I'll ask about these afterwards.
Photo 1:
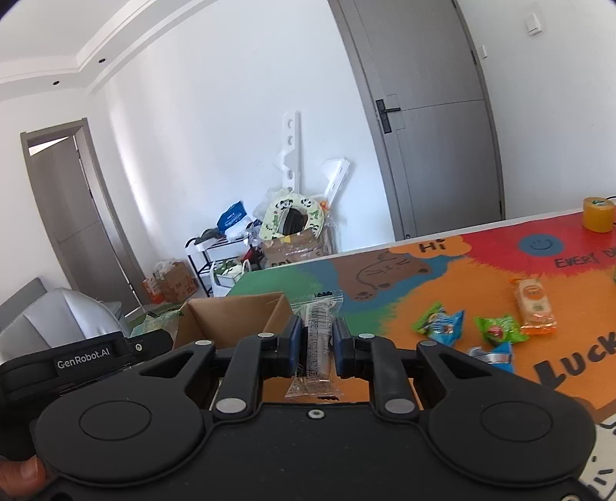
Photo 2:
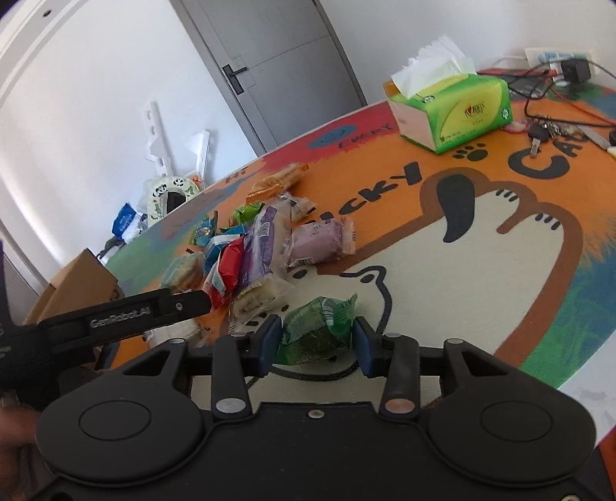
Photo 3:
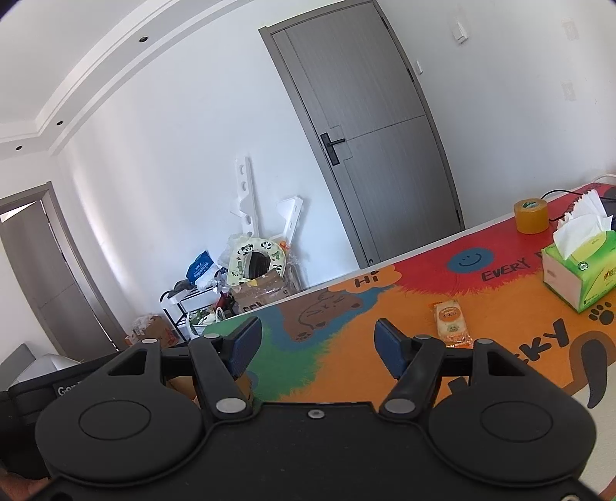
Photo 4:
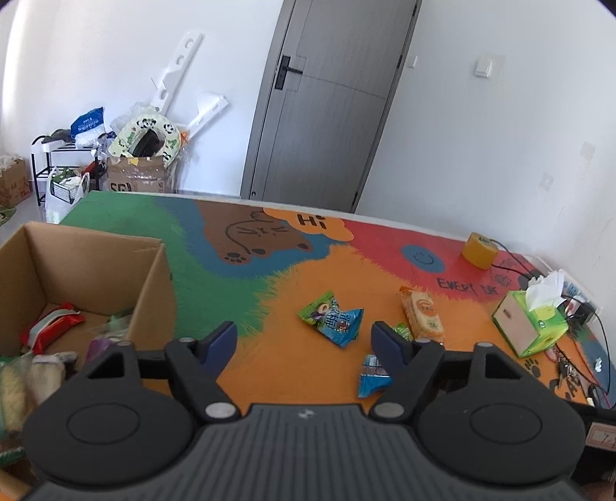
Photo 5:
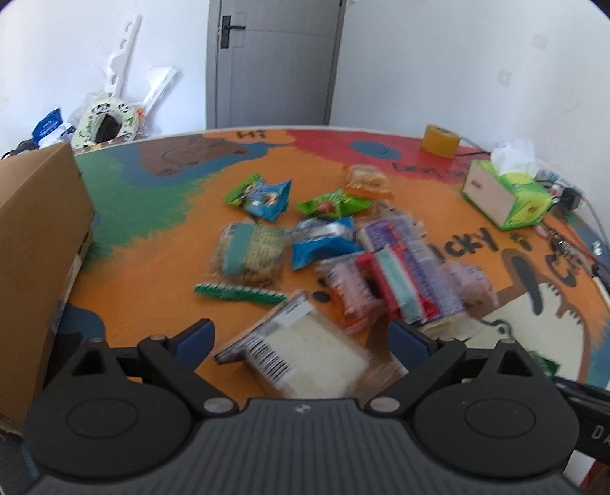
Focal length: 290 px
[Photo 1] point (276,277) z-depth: 0.6 m.
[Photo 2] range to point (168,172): 1.7 m.
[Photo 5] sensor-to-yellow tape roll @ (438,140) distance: 0.5 m.
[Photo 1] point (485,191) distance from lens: 1.7 m.
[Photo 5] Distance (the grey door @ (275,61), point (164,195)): 1.7 m.
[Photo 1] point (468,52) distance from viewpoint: 1.4 m.
